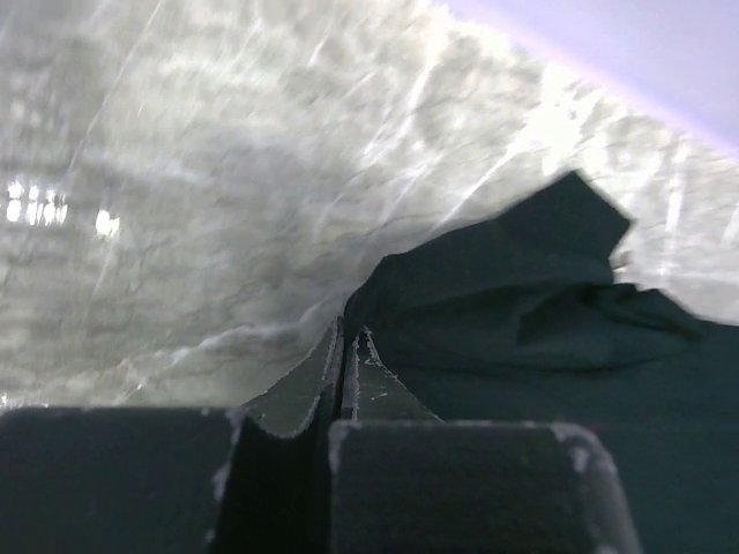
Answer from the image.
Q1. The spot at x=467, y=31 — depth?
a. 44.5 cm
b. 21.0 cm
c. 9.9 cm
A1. b

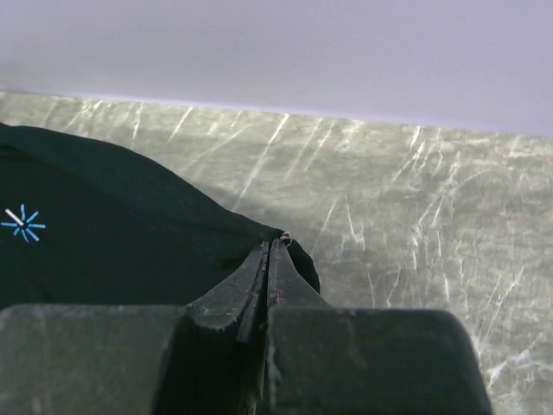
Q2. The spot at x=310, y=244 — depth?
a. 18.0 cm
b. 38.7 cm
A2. b

